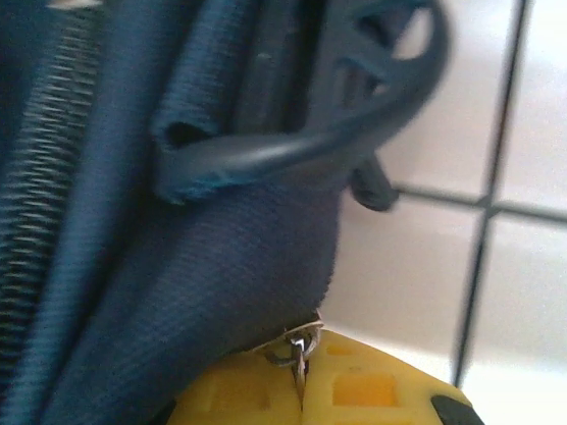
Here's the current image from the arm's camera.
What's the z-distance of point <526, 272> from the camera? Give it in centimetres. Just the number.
12.0
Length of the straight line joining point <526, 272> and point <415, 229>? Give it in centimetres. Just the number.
3.5
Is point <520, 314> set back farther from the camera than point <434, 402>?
Yes
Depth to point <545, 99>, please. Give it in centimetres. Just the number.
12.5
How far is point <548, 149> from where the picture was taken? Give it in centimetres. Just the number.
12.3
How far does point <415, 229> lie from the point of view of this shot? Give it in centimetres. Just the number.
13.0
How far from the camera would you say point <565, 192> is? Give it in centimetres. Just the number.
12.0
